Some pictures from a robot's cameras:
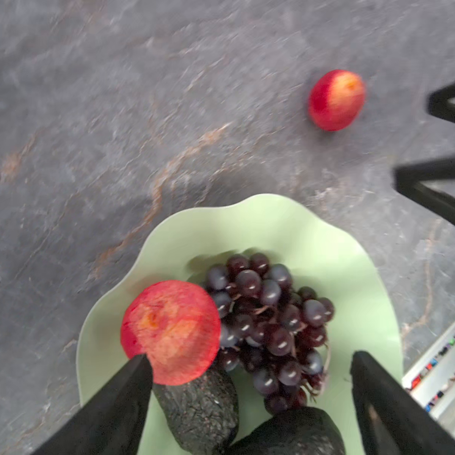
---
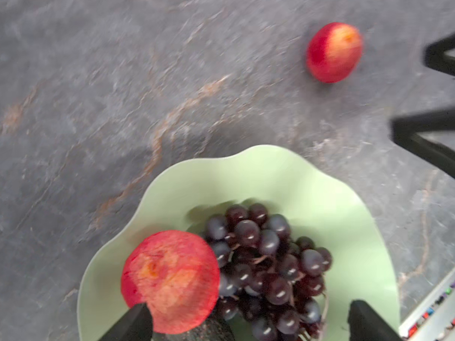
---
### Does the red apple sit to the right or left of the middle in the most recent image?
right

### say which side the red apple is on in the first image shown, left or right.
right

